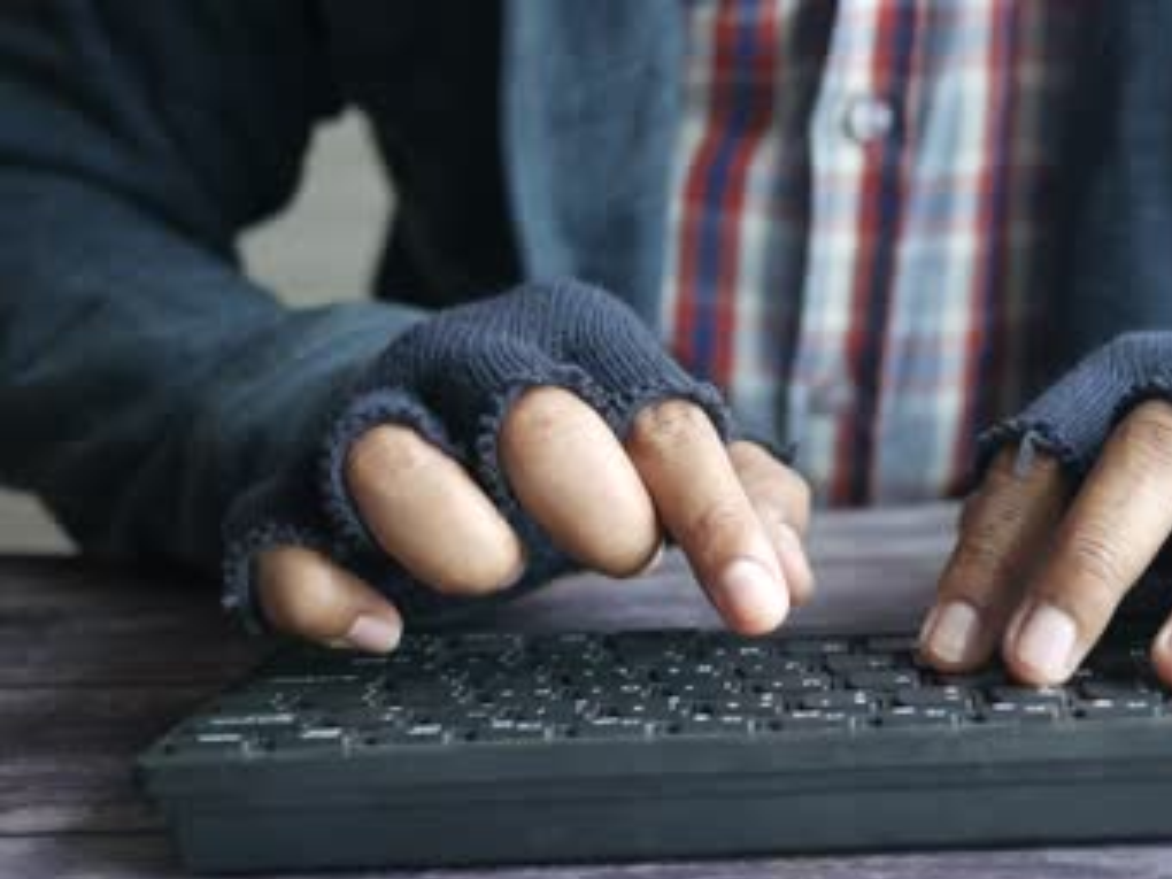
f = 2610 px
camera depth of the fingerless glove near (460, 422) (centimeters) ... 55.4
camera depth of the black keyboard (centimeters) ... 47.9
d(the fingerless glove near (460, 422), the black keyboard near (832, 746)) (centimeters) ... 12.4
